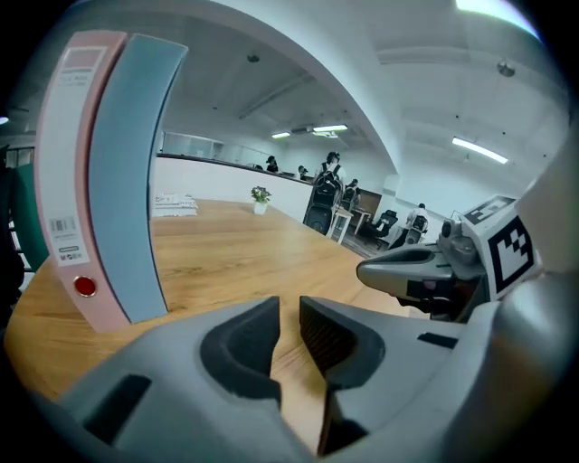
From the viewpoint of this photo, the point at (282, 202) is 1126 mm away.
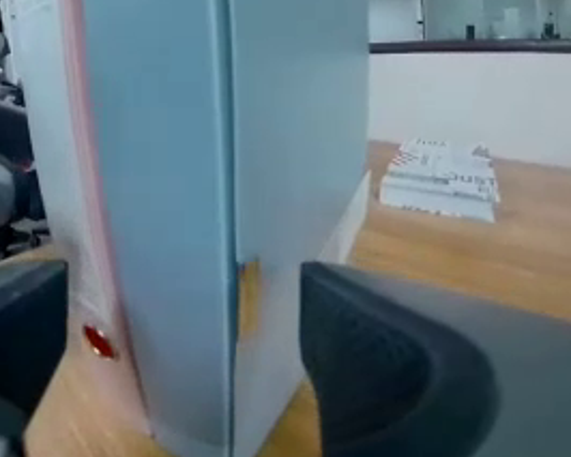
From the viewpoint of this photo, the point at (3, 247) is 1307 mm away.
